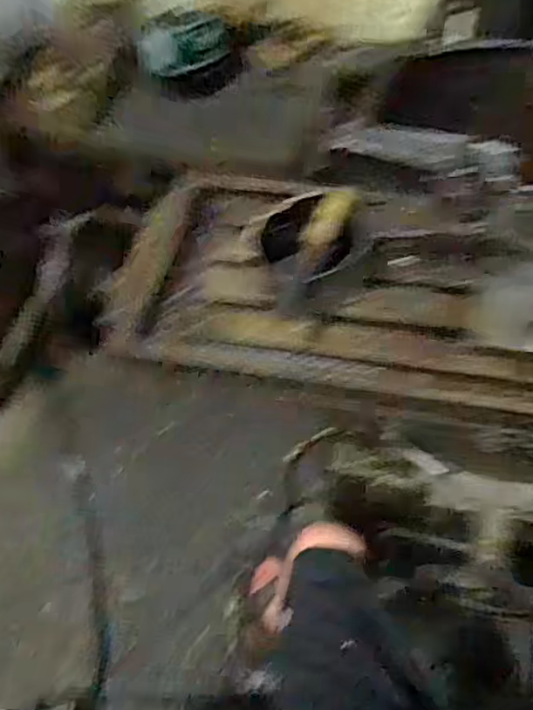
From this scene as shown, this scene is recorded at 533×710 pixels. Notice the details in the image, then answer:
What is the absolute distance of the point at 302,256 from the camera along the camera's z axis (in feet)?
1.872

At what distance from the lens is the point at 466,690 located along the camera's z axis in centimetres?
57.9

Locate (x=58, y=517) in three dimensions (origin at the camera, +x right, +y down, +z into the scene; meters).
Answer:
(-0.505, 0.405, 1.499)

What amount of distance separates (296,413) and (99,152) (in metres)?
0.798

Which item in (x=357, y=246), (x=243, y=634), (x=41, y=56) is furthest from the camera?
(x=41, y=56)

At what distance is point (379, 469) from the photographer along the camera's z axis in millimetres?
688

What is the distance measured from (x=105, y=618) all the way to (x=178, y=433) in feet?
1.458

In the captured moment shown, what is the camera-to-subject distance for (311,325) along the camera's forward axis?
582 millimetres

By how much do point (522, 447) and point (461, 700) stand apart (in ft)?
0.906

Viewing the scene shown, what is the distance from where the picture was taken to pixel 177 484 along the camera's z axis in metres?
1.411

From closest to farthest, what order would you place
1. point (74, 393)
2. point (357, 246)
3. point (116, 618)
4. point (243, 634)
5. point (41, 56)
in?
point (357, 246) → point (243, 634) → point (116, 618) → point (74, 393) → point (41, 56)

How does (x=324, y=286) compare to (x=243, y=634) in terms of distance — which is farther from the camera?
(x=243, y=634)

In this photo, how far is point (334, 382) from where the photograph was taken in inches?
23.11

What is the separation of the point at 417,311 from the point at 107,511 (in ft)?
3.561

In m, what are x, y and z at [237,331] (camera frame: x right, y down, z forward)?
(-0.026, -0.021, 0.591)

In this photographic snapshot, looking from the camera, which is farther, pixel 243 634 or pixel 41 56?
pixel 41 56

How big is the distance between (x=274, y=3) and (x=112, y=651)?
1.589 metres

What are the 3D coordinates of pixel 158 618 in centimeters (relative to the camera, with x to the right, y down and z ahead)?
(-23.4, 57.8, 128.5)

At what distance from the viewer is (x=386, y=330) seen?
0.573 meters

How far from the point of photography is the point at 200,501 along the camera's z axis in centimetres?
138.4

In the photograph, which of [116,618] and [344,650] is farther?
[116,618]

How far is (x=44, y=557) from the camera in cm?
147.4

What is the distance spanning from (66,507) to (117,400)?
0.313m
